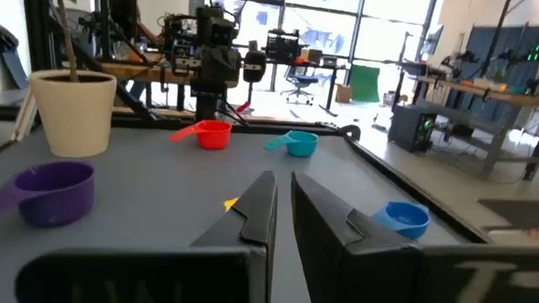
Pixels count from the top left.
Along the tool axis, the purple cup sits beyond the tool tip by 0.17 metres.
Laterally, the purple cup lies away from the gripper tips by 0.23 metres left.
